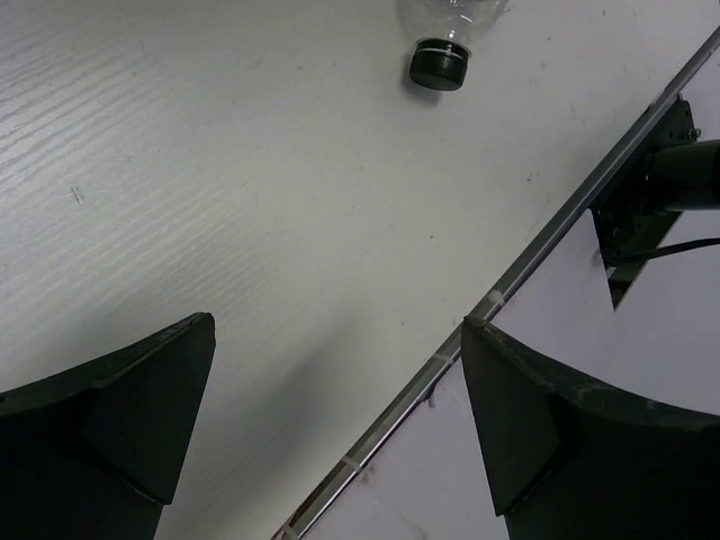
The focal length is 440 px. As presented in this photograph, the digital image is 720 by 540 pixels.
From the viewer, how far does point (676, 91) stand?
1.483 ft

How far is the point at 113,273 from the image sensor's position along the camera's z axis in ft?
0.630

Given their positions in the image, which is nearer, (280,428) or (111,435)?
(111,435)

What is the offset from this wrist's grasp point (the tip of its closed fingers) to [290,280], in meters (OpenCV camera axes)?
(-0.027, -0.013, 0.090)

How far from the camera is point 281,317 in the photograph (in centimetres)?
23.8

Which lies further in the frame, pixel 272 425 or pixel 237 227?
pixel 272 425

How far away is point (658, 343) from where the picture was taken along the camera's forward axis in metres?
0.498

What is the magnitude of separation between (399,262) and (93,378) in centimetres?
20.9

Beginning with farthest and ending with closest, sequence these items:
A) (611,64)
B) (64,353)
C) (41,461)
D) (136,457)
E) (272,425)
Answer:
(611,64) → (272,425) → (64,353) → (136,457) → (41,461)

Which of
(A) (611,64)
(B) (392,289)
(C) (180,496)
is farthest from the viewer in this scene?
(A) (611,64)

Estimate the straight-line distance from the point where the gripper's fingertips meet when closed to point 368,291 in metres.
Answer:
0.120

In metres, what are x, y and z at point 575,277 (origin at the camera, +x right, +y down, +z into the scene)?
(0.196, 0.003, 0.384)

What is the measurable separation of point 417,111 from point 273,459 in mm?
223

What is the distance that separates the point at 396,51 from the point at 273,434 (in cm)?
23.3

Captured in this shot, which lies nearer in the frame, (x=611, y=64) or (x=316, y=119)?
(x=316, y=119)

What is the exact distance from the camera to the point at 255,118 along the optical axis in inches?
8.65

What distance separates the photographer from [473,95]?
0.981 ft

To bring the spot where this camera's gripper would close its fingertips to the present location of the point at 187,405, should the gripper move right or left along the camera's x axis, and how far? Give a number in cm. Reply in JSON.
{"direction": "left", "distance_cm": 4.2}

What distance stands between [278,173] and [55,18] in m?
0.109

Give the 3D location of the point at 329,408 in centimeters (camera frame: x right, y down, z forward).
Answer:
(-1.3, 8.0, 26.1)

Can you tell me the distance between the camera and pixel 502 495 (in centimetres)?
10.7

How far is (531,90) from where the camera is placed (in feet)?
1.090

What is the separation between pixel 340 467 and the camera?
0.270 metres

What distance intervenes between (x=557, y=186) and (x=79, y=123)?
0.336 meters

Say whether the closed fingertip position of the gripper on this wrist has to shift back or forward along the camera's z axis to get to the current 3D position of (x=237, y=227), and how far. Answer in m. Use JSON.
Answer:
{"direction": "forward", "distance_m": 0.071}

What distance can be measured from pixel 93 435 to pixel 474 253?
27.3 centimetres

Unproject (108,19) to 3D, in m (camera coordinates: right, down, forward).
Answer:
(-0.101, -0.106, 0.182)
